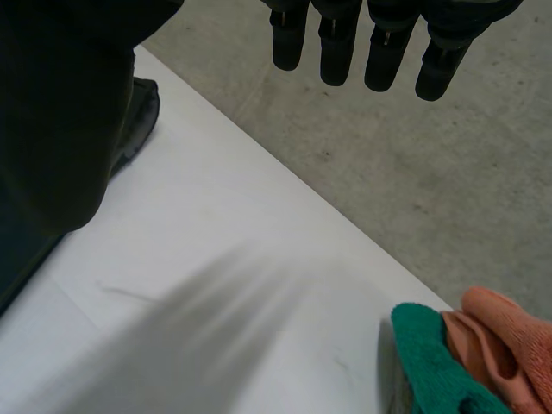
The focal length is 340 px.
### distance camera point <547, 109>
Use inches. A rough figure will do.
21 inches

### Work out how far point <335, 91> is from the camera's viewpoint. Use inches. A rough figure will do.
26 inches

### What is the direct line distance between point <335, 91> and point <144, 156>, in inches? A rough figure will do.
16 inches

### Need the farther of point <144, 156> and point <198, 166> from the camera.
point <198, 166>

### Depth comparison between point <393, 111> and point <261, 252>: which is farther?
point <393, 111>

